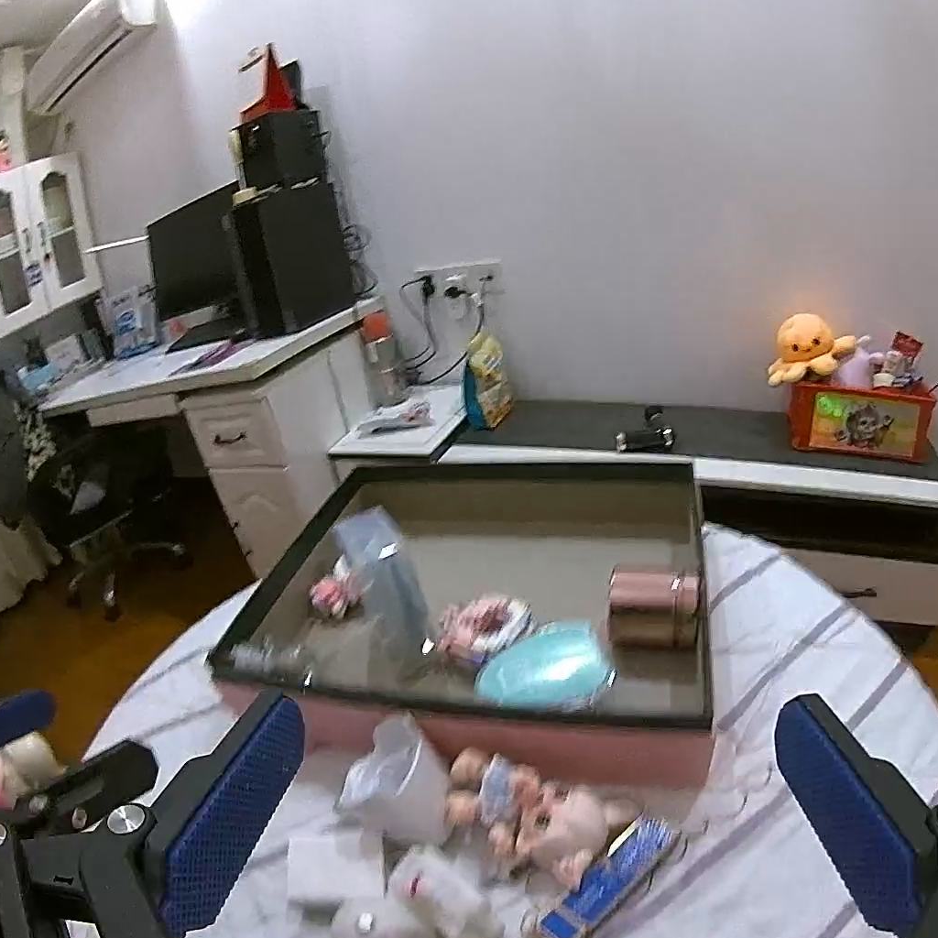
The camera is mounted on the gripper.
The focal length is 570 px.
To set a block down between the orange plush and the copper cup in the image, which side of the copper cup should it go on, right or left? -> right
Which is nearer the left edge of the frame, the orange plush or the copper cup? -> the copper cup
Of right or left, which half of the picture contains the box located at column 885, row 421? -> right
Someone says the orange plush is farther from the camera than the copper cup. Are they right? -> yes
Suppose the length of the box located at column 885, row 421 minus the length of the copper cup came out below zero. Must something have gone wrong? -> yes
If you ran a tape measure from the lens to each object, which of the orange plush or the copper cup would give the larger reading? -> the orange plush
